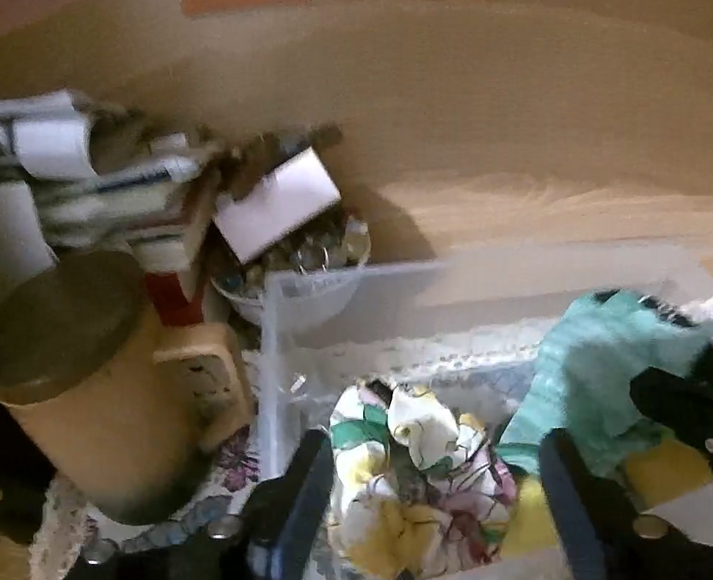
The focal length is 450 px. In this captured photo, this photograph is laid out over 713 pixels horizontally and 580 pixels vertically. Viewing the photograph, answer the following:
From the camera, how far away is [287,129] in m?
0.301

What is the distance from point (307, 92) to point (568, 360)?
23.7 cm

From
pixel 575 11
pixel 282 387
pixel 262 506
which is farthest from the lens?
pixel 575 11

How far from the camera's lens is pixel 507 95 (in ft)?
0.989

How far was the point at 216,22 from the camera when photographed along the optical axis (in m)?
0.251

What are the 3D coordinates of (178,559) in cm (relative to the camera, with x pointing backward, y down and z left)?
(-7.0, 4.9, 3.6)

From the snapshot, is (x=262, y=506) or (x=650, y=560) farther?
(x=262, y=506)

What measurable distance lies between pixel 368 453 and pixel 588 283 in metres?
0.188

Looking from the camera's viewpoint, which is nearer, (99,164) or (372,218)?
(99,164)

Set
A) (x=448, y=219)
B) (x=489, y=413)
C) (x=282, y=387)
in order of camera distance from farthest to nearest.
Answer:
(x=448, y=219) > (x=489, y=413) > (x=282, y=387)

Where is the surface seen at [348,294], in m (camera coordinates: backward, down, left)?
(-0.239, 0.002, 0.004)

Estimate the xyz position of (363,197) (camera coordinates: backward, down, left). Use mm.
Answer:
(-340, -71, -4)

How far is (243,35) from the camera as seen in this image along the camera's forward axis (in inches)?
10.21

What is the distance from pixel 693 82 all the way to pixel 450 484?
396 millimetres

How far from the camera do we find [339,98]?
294mm

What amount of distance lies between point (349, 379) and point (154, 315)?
0.127 meters

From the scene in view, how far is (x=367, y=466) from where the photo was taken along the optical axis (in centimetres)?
15.2

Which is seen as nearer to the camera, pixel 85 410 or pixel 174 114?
pixel 85 410

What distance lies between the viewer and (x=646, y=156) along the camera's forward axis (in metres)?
0.336

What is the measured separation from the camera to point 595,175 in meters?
0.345

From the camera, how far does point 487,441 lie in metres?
0.168

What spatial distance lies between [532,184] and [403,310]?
0.585 ft

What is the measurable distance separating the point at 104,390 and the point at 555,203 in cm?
35.8
